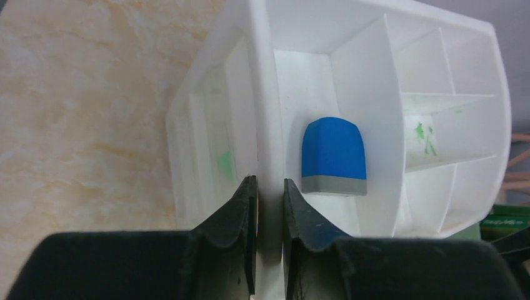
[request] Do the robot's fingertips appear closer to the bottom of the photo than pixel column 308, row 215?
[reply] No.
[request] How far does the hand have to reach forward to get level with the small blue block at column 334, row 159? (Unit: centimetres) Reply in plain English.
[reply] The approach-axis offset between the TCP and the small blue block at column 334, row 159 is 2.4 centimeters.
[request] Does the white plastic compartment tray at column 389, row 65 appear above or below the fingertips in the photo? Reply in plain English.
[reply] In the photo, the white plastic compartment tray at column 389, row 65 is above the fingertips.
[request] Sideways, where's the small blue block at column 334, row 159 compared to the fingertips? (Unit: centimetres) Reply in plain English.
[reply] The side-to-side move that centers the gripper on the small blue block at column 334, row 159 is 4.1 centimeters right.
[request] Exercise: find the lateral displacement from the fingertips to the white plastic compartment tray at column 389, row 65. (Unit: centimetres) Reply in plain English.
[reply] To line the gripper up with the white plastic compartment tray at column 389, row 65, it needs to move 7.6 centimeters right.
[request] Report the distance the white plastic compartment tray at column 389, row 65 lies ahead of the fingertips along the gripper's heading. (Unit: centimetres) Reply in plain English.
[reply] The gripper's remaining advance to be level with the white plastic compartment tray at column 389, row 65 is 7.0 centimeters.
